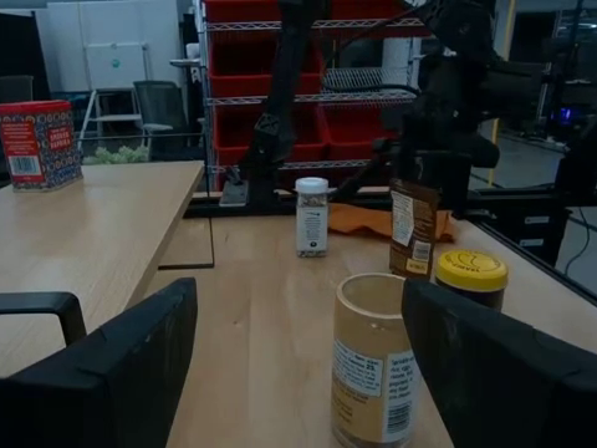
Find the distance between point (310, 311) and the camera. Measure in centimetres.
44.4cm.
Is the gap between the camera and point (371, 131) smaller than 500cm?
Yes.
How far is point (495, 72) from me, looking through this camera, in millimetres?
539mm.
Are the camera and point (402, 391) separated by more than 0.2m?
Yes.
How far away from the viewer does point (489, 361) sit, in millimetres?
75mm.
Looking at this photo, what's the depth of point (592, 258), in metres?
2.382m.
